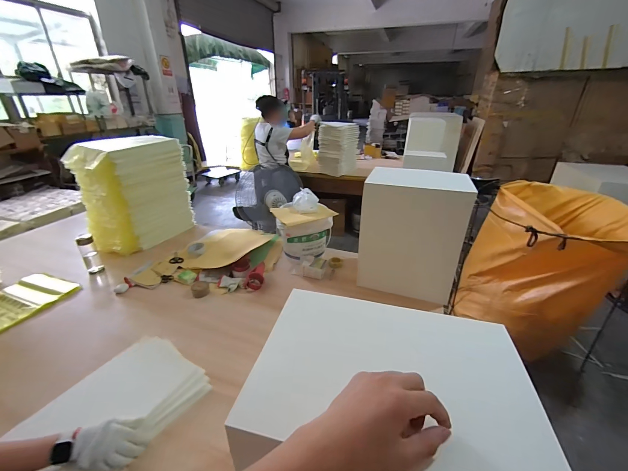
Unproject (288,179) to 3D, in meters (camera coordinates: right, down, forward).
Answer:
(-0.233, -0.520, 2.567)

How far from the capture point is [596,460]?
1431 millimetres

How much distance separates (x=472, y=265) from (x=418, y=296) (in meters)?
0.98

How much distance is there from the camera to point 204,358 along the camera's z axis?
93.0cm

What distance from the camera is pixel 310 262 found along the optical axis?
4.243ft

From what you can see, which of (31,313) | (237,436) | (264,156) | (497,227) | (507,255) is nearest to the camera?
(237,436)

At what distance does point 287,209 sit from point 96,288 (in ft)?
3.11

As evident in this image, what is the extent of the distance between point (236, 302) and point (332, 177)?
199.6cm

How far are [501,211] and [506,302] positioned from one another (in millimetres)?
542

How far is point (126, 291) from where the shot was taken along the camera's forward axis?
123.1cm

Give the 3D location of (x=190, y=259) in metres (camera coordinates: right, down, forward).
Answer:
(-0.630, 0.121, 1.431)

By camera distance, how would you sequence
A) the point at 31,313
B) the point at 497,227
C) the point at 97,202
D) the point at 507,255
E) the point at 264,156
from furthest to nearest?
1. the point at 264,156
2. the point at 497,227
3. the point at 507,255
4. the point at 97,202
5. the point at 31,313

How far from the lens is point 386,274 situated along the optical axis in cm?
116.4

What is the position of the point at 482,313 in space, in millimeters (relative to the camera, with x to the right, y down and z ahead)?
(1067, 492, 1769)

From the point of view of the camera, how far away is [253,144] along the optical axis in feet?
8.65

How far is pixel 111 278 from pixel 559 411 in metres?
2.52

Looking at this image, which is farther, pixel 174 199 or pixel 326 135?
pixel 326 135

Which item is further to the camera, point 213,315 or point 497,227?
point 497,227

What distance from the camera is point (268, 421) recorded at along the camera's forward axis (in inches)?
14.64

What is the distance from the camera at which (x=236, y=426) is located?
0.34m

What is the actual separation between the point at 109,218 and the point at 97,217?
0.07 meters

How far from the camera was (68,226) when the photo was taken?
194.2 centimetres
